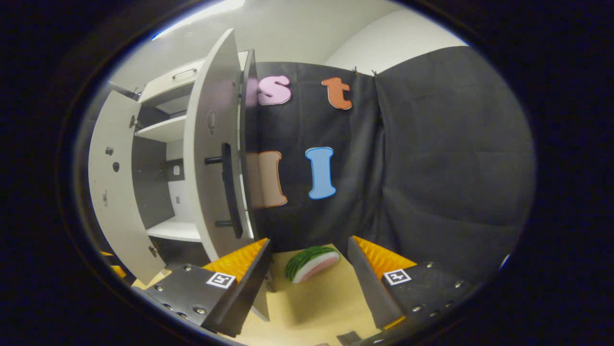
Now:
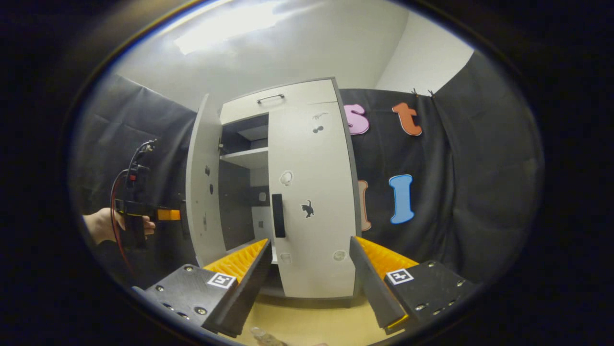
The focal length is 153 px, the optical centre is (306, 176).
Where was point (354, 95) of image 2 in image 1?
[283, 68]
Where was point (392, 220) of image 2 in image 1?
[311, 195]
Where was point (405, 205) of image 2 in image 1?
[325, 179]
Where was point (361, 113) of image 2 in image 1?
[285, 84]
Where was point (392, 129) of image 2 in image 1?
[316, 101]
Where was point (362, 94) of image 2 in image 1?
[293, 67]
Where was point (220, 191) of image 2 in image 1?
[133, 167]
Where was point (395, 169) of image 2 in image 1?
[314, 141]
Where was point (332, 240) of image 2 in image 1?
hidden
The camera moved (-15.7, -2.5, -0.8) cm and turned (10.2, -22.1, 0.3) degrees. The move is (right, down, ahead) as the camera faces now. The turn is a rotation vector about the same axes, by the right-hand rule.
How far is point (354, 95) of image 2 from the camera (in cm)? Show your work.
Same point in image 1: (283, 68)
Lens distortion: too large to triangulate
Depth ≈ 86.4 cm
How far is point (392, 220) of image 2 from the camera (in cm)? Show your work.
Same point in image 1: (311, 195)
Lens distortion: too large to triangulate
Depth ≈ 74.5 cm
